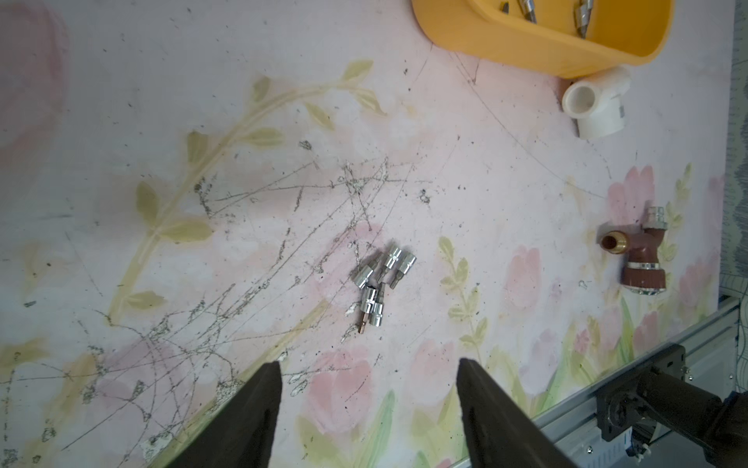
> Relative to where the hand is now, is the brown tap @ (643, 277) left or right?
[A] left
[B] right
B
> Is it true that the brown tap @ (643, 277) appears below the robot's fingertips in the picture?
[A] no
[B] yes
A
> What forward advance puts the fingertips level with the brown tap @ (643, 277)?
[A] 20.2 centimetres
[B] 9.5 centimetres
A
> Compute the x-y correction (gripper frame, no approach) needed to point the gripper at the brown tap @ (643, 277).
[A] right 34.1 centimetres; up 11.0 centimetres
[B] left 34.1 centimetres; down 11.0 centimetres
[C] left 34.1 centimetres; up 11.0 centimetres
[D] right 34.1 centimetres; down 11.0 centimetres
D
